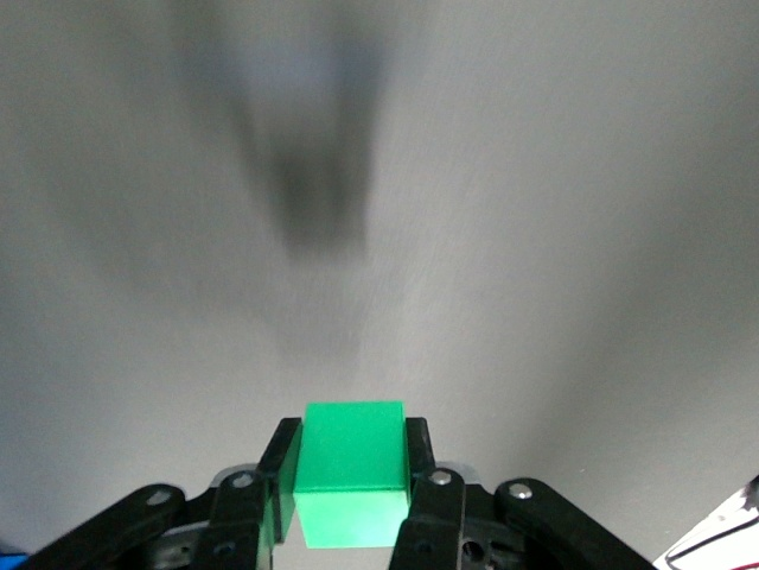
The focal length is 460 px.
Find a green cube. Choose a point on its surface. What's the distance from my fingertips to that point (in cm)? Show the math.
Where the fingertips would meet: at (354, 464), depth ≈ 16.4 cm
Green cube: at (350, 474), depth ≈ 13.6 cm
Ahead = object depth - fingertip depth = 13.6 - 16.4 = -2.8 cm
Right of the fingertips ≈ 0.1 cm
Down from the fingertips ≈ -0.7 cm
Total distance = sqrt(ahead^2 + right^2 + down^2) = sqrt((-2.8)^2 + 0.1^2 + (-0.7)^2) = 2.9 cm
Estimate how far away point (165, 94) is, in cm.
16.6
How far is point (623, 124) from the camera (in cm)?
18.3
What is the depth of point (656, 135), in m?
0.19
